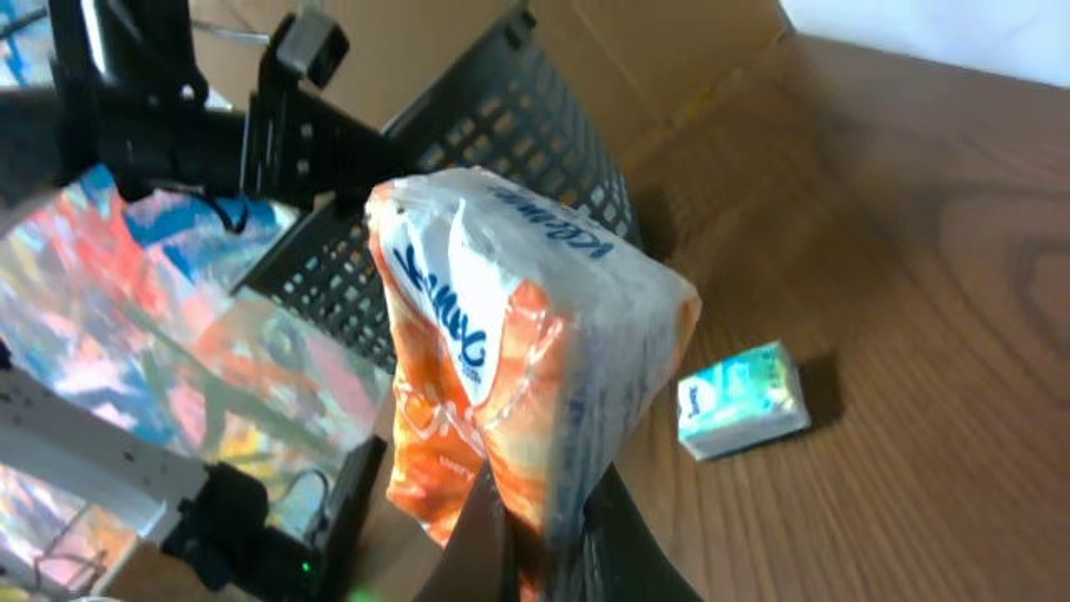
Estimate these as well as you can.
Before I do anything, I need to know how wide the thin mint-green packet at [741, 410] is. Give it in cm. 5.3cm
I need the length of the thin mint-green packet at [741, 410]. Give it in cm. 7.5cm
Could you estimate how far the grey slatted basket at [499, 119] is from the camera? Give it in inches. 19.0in
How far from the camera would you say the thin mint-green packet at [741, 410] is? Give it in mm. 317mm
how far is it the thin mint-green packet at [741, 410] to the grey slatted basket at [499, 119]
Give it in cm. 31.8cm
